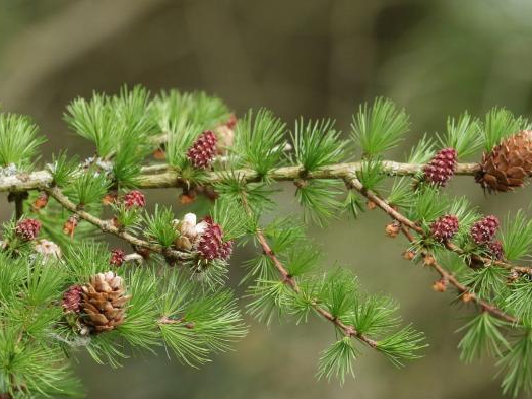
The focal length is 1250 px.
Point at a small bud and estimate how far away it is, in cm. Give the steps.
Position in the image: (203, 150)
Edge pixels: (196, 167), (211, 131)
Apparent size = sqrt((211 - 196)^2 + (167 - 131)^2) = 39 px
True size: about 1.5 cm
Distance = focal length * true size / apparent size = 1250 * 1.5 / 39 = 48.1 cm
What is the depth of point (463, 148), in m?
0.492
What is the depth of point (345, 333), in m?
0.458
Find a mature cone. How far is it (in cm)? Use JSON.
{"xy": [510, 161], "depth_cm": 47.4}
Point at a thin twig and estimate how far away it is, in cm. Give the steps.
Position in the image: (296, 288)
Edge pixels: (242, 195), (372, 347)
Apparent size = sqrt((372 - 242)^2 + (347 - 195)^2) = 200 px
True size: about 7.5 cm
Distance = focal length * true size / apparent size = 1250 * 7.5 / 200 = 46.9 cm
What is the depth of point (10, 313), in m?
0.420
